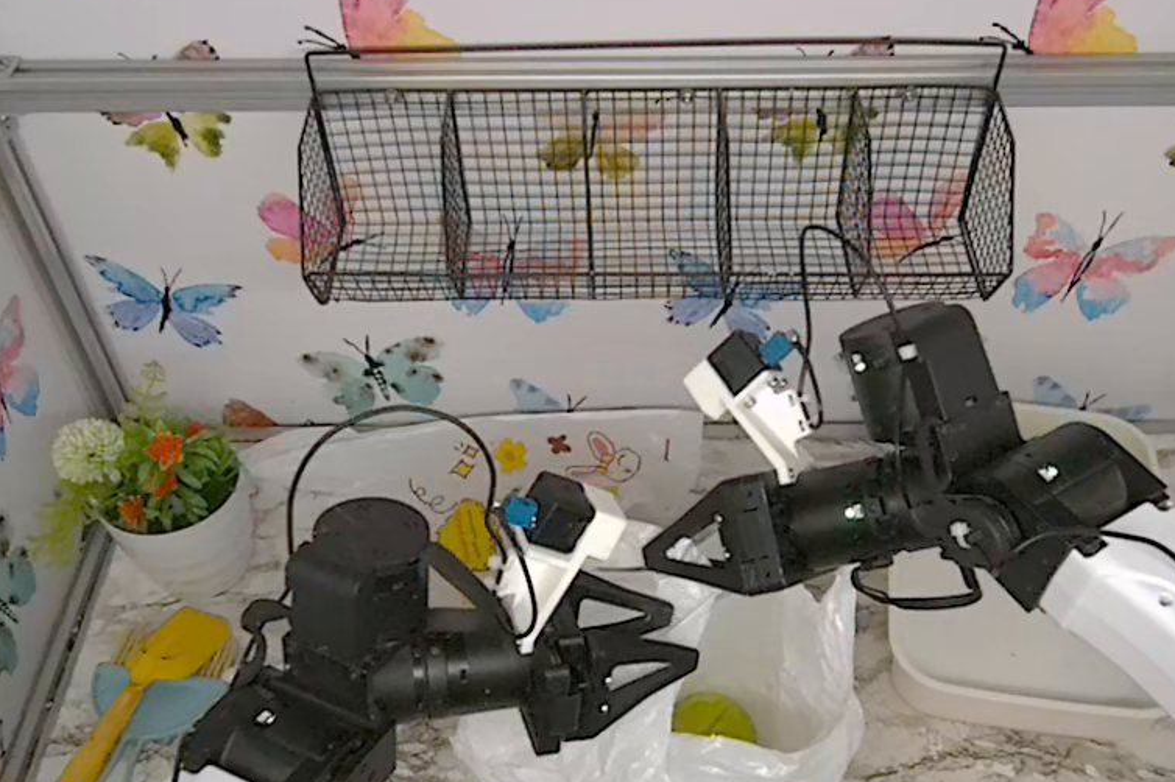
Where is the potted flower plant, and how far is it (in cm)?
(158, 485), 97.6 cm
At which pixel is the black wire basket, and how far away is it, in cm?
(457, 173), 99.7 cm
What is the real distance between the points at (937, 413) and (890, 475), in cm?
5.4
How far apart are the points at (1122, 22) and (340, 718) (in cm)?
81.9
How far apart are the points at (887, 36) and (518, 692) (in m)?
0.644
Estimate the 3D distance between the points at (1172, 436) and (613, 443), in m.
0.590
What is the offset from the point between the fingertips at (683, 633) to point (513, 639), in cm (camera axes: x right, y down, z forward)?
-9.4, -0.1, -5.8
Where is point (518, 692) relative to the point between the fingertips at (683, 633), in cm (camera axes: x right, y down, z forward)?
-9.2, 2.8, -5.5
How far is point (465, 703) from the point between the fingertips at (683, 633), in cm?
13.8
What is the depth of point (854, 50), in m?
0.962
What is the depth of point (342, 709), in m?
0.590
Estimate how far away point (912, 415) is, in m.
0.596
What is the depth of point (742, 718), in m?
0.959
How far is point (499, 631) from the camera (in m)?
0.634
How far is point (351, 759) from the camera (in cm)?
56.4
